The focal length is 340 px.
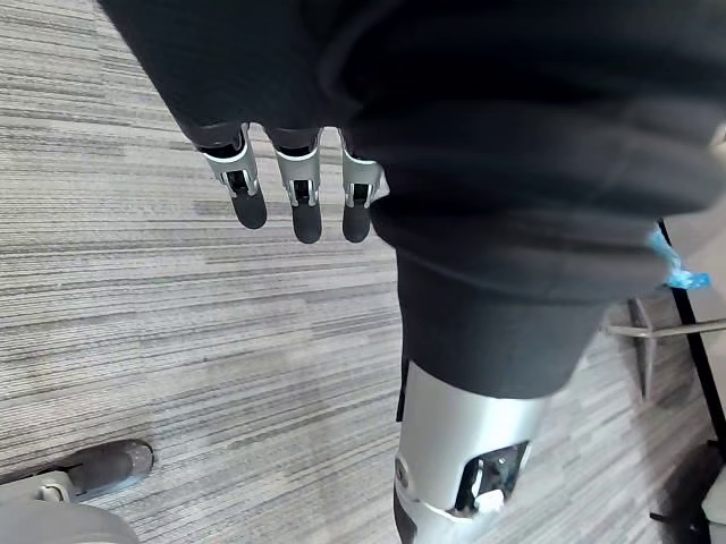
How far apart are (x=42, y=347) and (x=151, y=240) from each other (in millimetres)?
192

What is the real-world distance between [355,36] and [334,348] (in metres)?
0.623

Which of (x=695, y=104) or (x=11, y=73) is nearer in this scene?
(x=695, y=104)

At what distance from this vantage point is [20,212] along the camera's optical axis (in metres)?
0.454

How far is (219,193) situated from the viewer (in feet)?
1.942

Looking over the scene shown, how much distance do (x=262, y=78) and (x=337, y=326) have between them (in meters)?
0.610

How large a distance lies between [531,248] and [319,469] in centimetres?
63.9

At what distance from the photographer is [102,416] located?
1.514ft

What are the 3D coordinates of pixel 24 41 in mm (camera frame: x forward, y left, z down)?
(483, 505, -351)

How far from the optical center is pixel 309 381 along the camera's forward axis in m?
0.613

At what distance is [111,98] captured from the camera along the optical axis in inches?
20.89

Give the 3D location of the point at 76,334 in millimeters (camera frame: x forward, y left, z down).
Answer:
(463, 399, 71)

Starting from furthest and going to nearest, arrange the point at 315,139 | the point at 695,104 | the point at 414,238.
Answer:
the point at 315,139 → the point at 414,238 → the point at 695,104

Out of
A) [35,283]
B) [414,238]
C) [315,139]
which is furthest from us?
[35,283]

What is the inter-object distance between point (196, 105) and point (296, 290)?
1.861ft

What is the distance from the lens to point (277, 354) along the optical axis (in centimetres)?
59.3

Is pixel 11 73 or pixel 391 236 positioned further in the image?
pixel 11 73

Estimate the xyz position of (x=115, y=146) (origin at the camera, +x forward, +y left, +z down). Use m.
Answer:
(0.522, 0.390, -0.207)

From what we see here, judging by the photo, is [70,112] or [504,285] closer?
[504,285]

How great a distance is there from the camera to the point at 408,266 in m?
0.076

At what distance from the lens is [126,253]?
50.8 cm

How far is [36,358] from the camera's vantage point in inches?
17.23

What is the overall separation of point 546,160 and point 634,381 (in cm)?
154.1
